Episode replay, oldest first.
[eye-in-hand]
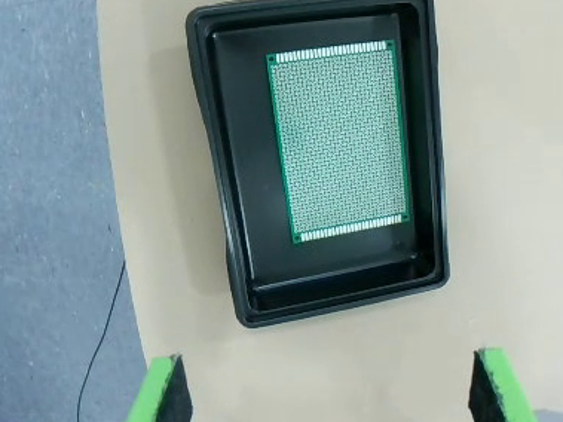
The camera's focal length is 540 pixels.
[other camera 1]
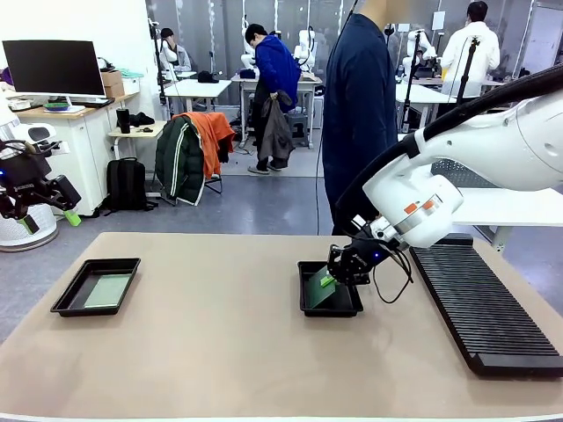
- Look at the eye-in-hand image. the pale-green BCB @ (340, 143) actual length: 4.7 inches.
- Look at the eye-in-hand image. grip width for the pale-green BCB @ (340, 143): 3.2 inches.
